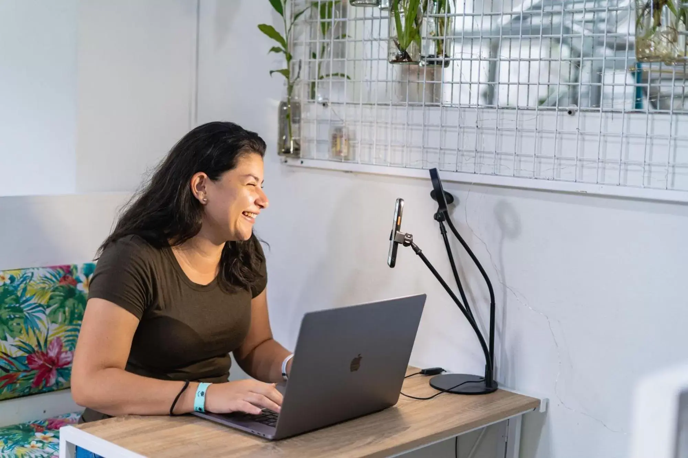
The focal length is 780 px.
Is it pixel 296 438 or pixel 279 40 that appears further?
pixel 279 40

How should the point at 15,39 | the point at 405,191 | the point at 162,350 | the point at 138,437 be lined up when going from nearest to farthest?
the point at 138,437 → the point at 162,350 → the point at 405,191 → the point at 15,39

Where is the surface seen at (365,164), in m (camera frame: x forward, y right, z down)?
(2.25, 0.06, -0.19)

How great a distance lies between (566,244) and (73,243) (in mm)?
1509

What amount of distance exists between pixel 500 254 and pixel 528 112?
14.3 inches

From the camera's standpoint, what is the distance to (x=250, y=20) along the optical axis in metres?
2.58

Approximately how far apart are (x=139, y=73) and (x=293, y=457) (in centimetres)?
168

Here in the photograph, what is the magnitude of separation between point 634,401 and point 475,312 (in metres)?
0.45

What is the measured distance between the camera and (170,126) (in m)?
2.76

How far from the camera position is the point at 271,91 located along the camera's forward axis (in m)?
2.52

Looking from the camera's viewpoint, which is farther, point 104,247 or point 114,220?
point 114,220

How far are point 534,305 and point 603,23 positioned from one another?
2.27 ft

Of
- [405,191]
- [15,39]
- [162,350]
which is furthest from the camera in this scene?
[15,39]

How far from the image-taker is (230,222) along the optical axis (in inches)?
71.9

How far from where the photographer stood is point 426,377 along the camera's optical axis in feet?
6.70

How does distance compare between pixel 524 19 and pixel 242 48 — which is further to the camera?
pixel 242 48

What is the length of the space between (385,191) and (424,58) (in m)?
0.39

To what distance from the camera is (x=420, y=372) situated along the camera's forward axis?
2.08 m

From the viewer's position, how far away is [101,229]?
2.54 m

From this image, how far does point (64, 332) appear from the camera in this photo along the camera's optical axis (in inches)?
91.0

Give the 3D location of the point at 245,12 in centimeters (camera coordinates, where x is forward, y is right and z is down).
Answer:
(259, -33, -72)

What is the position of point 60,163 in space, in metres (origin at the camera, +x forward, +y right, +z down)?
(2.57, -0.94, -0.22)

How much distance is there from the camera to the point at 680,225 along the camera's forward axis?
5.55 ft
